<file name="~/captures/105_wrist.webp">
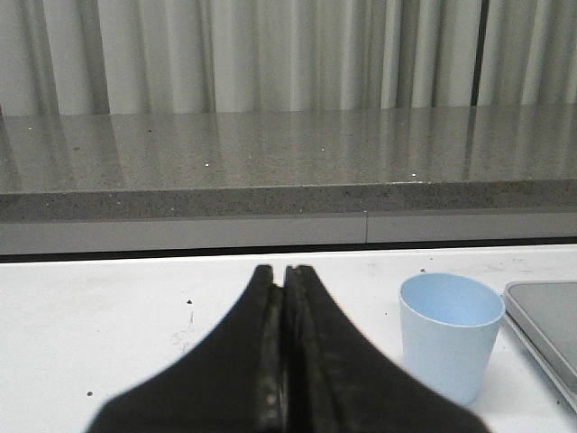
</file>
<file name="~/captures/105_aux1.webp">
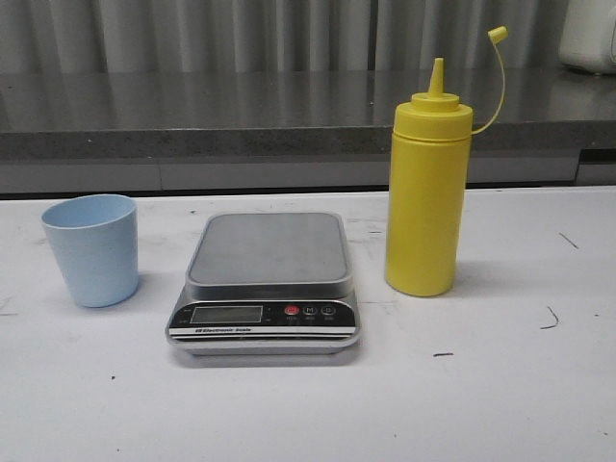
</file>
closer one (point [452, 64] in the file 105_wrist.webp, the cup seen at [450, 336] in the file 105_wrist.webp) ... the cup seen at [450, 336] in the file 105_wrist.webp
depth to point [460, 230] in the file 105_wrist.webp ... 598 millimetres
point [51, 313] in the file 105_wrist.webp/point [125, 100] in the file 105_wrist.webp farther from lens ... point [125, 100] in the file 105_wrist.webp
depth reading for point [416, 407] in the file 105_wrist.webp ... 61 millimetres
